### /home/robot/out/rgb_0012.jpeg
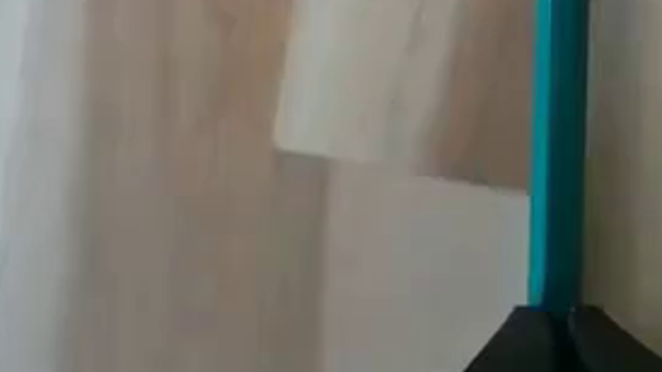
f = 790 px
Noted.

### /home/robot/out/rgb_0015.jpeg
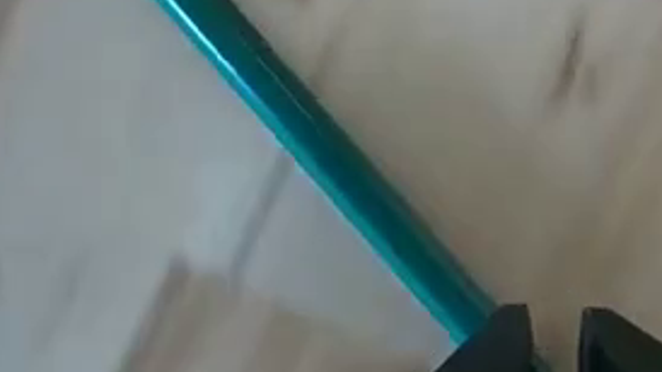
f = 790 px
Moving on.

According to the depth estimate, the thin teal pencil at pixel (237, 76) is 4.2 inches from the camera.
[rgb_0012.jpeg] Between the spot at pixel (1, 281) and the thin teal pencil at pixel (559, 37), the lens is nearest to the thin teal pencil at pixel (559, 37).
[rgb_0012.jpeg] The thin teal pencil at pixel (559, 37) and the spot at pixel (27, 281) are 3.6 inches apart.
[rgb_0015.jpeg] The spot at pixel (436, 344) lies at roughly 4.3 inches from the camera.
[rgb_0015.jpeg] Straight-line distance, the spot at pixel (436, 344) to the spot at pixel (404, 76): 1.5 inches.
